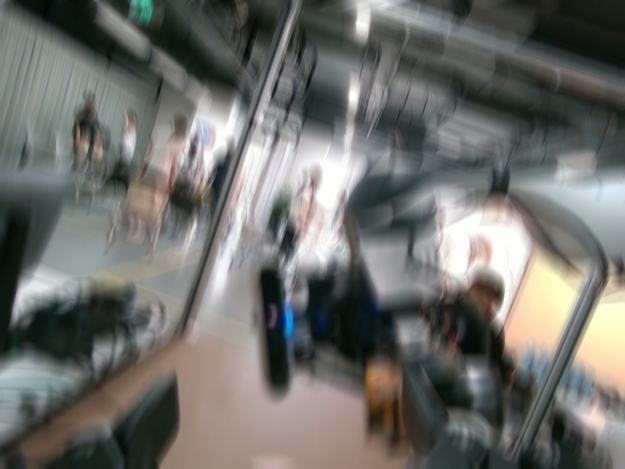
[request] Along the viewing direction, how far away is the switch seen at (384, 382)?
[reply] Approx. 27.7 cm
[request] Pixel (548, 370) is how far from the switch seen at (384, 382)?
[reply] Approx. 125.5 cm
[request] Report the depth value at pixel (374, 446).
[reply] Approx. 100.0 cm
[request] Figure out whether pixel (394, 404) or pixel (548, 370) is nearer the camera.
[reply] Pixel (394, 404)
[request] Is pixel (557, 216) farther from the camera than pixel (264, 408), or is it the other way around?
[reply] Pixel (264, 408)
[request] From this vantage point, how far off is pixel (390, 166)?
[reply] Approx. 40.6 cm
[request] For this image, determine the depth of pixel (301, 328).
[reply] Approx. 35.5 cm
